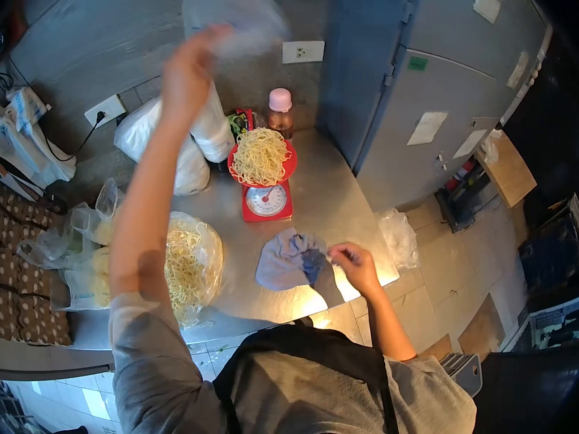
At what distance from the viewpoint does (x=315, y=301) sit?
537 mm

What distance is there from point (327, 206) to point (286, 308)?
31.2 cm

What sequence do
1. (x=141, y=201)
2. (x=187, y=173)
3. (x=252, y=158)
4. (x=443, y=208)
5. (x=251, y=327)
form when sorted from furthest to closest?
1. (x=443, y=208)
2. (x=187, y=173)
3. (x=251, y=327)
4. (x=252, y=158)
5. (x=141, y=201)

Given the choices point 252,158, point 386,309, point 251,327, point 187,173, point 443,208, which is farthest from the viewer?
point 443,208

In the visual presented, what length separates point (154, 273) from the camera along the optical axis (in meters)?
0.228

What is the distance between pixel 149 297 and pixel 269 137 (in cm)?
38.6

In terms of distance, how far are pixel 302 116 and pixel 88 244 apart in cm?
84.4

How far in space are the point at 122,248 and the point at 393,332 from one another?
0.444m

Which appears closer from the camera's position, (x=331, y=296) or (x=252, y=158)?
(x=252, y=158)

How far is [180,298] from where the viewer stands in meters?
0.441

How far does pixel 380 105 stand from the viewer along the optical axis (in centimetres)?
48.2

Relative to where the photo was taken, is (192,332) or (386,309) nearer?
(386,309)

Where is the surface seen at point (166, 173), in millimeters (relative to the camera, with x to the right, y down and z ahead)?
(-137, -50, 220)

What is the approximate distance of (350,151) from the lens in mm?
684

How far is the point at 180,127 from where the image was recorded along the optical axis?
0.204 metres

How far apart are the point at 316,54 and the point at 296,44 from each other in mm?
66

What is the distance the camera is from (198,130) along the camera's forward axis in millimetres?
505

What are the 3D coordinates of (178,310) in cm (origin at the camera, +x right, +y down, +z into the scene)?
(-25.6, 21.9, 43.9)

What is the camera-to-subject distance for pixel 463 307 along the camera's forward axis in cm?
116.8

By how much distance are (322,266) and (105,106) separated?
2.435 ft

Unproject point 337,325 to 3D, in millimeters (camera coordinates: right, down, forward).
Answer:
(315, 687, 1277)

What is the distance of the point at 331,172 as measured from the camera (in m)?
0.700

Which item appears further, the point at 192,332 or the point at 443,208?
the point at 443,208
